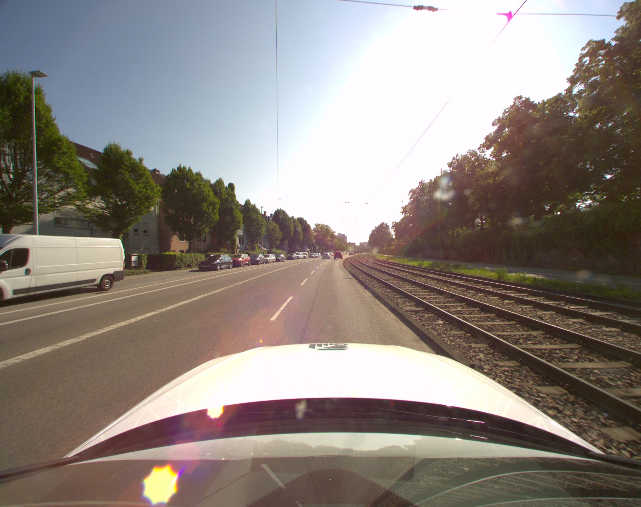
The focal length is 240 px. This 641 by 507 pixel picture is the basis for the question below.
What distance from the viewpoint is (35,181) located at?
11584mm

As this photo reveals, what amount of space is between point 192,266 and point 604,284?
1125 inches

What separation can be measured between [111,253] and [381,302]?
12981 mm

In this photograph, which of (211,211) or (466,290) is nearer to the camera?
(466,290)

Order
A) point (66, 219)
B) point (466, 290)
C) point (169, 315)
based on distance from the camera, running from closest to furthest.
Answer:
1. point (169, 315)
2. point (466, 290)
3. point (66, 219)

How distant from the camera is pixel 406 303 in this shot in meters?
7.10

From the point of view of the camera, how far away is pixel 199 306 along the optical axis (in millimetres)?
6943

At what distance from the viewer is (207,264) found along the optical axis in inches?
865

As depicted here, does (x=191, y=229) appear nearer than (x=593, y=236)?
No

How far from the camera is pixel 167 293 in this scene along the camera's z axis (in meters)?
9.56

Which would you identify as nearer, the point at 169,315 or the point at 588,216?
the point at 169,315

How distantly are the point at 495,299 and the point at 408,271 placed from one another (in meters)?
9.71

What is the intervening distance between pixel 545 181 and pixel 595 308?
20.9 meters

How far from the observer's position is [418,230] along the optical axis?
164ft

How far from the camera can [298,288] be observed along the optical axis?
1010cm

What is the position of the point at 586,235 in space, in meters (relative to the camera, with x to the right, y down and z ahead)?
(13.64, -0.84, 12.50)

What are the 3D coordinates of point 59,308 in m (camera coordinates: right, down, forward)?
(-8.34, 1.74, 7.53)

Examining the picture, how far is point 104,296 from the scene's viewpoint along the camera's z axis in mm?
9689

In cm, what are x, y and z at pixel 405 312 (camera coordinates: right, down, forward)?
(191, 140, 569)

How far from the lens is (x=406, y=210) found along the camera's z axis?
68.5m

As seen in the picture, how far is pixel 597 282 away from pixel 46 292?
20802 millimetres

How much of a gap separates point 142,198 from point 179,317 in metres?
15.5

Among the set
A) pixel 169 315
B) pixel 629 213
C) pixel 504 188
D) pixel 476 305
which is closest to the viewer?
pixel 169 315
